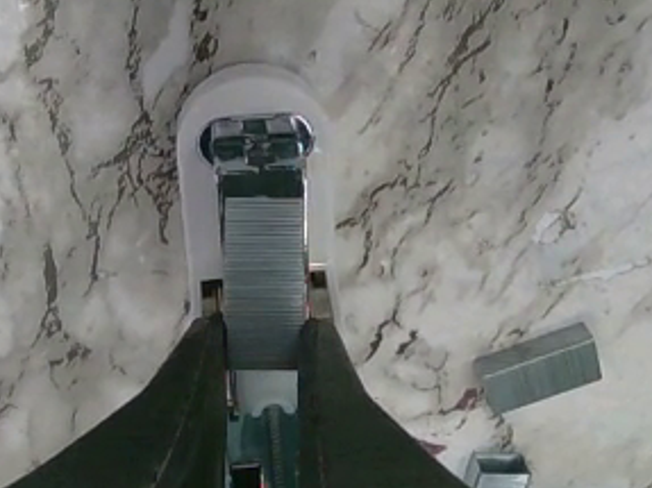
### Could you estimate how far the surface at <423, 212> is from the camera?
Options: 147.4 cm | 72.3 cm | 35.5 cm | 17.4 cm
17.4 cm

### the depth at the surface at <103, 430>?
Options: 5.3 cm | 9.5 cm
9.5 cm

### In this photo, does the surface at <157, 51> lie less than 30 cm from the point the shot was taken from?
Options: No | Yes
Yes

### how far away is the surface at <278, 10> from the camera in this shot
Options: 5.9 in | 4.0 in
5.9 in

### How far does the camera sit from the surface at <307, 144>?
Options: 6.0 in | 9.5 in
6.0 in

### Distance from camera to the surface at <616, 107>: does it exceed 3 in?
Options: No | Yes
Yes

